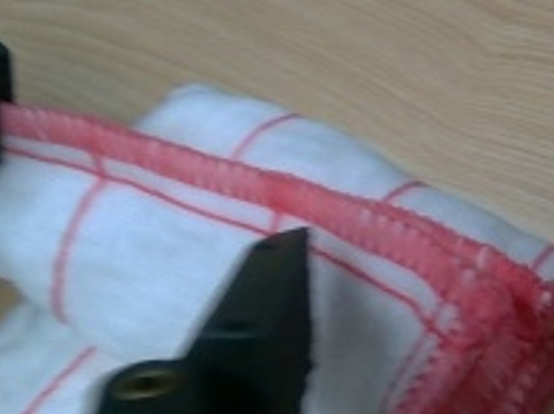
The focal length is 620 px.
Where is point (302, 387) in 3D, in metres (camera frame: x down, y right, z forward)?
(0.026, 0.004, 0.089)

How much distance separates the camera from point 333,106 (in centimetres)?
20.2

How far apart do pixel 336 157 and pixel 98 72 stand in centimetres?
14.9

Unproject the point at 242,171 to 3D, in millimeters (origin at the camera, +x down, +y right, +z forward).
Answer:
(-6, -6, 116)

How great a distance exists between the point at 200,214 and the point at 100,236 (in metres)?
0.03

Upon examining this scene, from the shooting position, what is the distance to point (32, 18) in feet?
1.03

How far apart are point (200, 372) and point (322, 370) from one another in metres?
0.04

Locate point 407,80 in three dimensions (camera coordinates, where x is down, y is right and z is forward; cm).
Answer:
(-4.0, 4.2, 19.6)

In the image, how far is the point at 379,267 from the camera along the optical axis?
0.320 ft

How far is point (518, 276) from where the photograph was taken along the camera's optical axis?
0.09m

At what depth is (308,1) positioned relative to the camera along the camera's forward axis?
24.3 cm

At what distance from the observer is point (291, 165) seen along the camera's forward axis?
0.15 meters

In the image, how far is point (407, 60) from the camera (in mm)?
202

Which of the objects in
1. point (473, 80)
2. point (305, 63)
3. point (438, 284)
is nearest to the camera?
point (438, 284)

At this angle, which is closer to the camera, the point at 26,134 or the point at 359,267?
the point at 359,267

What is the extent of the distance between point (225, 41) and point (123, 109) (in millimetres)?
46

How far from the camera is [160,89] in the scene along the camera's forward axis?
0.795 ft

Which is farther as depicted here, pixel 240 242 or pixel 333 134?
pixel 333 134

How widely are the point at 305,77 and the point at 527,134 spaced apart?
0.08m

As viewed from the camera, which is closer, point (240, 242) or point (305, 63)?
point (240, 242)

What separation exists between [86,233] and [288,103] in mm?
89

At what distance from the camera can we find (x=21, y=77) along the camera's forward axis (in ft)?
0.93

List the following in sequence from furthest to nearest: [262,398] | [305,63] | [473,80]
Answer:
[305,63]
[473,80]
[262,398]
